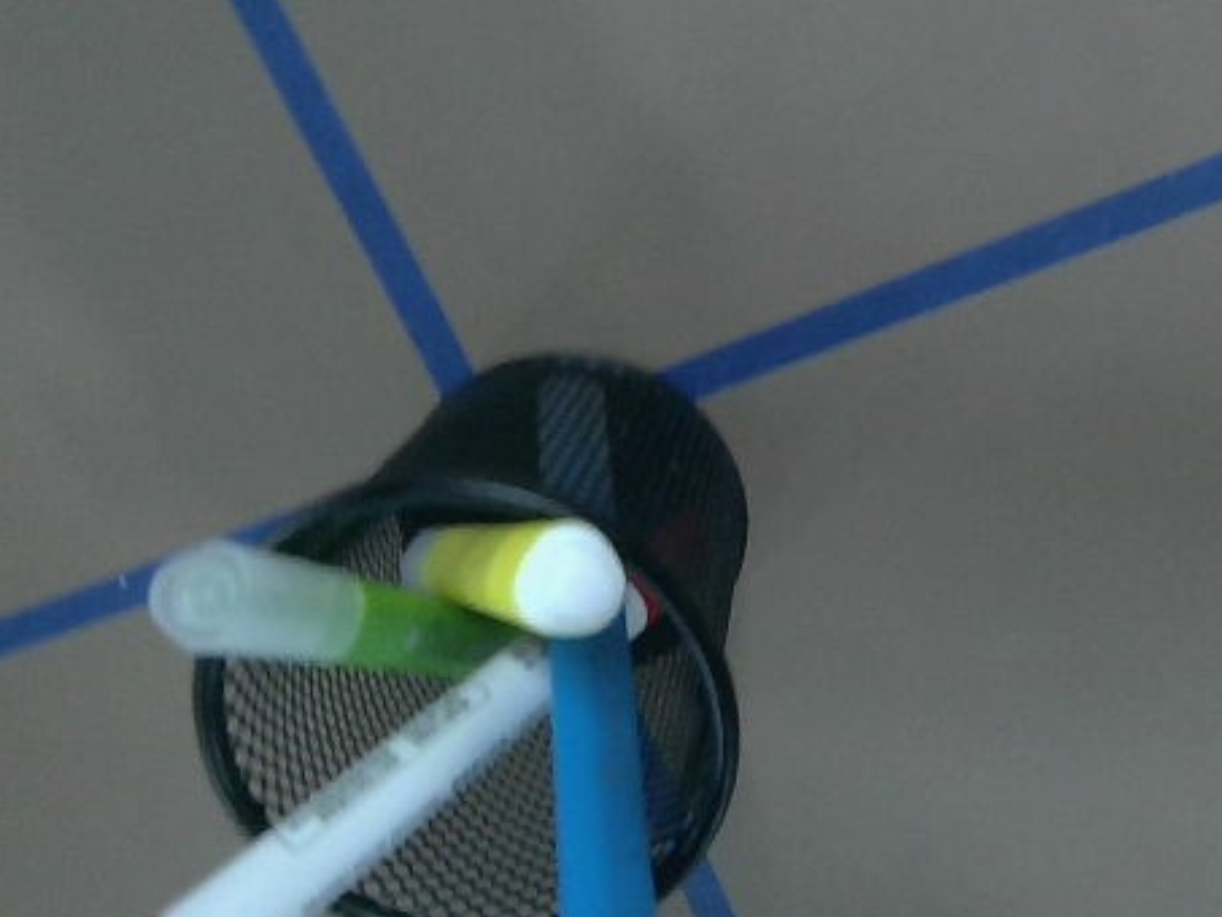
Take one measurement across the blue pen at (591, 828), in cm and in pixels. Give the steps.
True span ≈ 1.4 cm
Edges: (556, 830), (645, 826)
Apparent span = √((645 - 556)² + (830 - 826)²) = 89 px
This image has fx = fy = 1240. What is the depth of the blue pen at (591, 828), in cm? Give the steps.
Depth = focal length · true span / apparent span = 1240 · 1.4 / 89 = 19.5 cm
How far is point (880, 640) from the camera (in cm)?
29.6
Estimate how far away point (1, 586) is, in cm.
31.4
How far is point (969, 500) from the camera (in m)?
0.28
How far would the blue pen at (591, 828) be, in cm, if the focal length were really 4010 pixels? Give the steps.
Depth = focal length · true span / apparent span = 4010 · 1.4 / 89 = 63.1 cm
